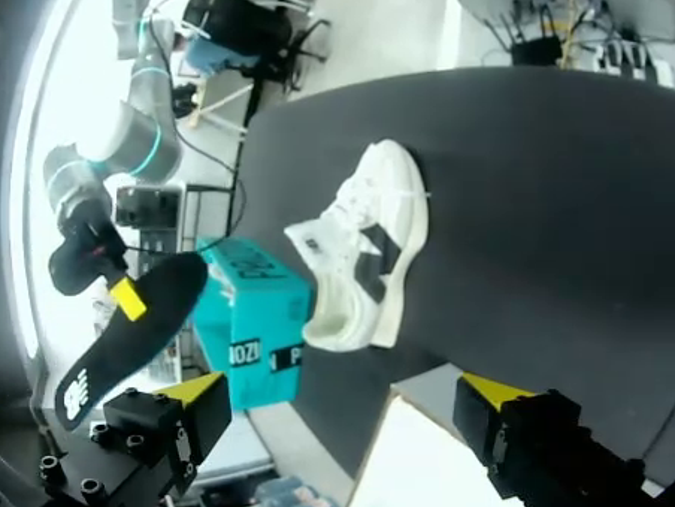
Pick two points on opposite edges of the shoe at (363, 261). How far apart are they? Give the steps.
True span ≈ 23.5 cm
Endpoints: (349, 177), (379, 346)
Span in the image = sqrt((379 - 349)^2 + (346 - 177)^2) = 172 px
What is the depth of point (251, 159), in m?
0.942
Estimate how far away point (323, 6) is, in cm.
206.6
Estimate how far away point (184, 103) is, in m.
2.335
